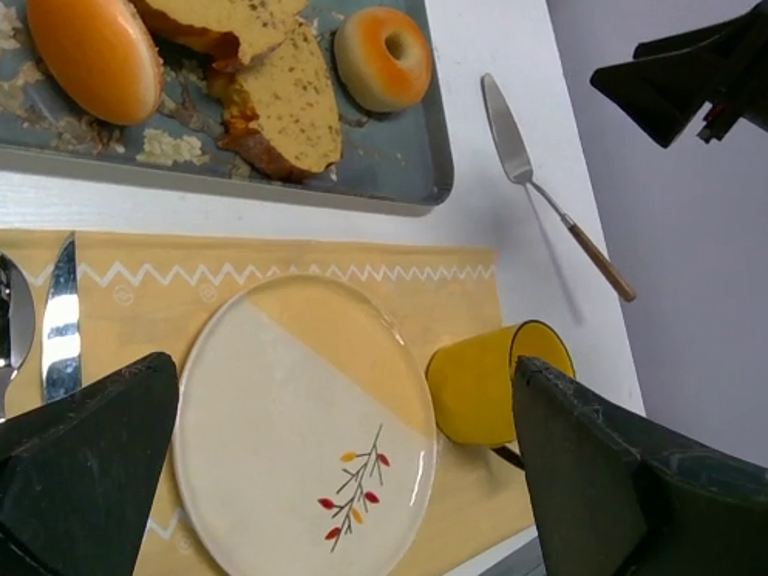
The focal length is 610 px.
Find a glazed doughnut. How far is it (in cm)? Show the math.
Position in the image: (384, 56)
Opposite edges: (360, 11), (407, 106)
Size in the image = √((407 - 360)² + (106 - 11)²) = 106 px
Real size ≈ 8.0 cm
Depth = focal length × real size / size in the image = 610 × 8.0 / 106 = 46.0 cm
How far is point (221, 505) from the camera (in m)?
0.337
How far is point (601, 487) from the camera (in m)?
0.092
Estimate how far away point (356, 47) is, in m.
0.457
